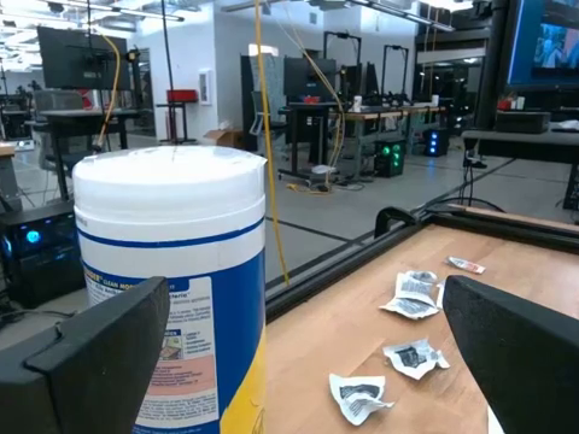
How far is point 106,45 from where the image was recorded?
227.6 cm

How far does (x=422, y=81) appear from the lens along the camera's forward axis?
5.725 metres

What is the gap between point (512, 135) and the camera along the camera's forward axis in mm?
1059

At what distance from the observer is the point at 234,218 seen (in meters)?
0.191

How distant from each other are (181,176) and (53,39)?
232.3cm

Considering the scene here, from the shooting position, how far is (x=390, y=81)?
582.9 cm

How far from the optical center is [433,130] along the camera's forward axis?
5.614 m

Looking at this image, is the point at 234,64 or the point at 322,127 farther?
the point at 234,64

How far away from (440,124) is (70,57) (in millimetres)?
4982

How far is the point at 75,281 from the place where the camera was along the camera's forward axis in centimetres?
209.6

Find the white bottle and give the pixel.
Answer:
(175,277)

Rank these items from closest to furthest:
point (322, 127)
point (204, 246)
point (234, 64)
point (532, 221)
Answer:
point (204, 246) → point (532, 221) → point (322, 127) → point (234, 64)

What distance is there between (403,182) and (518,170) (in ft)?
5.217

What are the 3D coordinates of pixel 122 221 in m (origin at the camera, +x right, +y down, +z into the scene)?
(-0.077, 0.002, 0.175)

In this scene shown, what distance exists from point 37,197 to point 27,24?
2735 mm

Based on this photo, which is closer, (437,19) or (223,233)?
(223,233)

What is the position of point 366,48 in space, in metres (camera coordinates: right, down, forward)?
(1.087, -2.403, 5.650)

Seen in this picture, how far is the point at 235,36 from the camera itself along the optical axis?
19.422ft
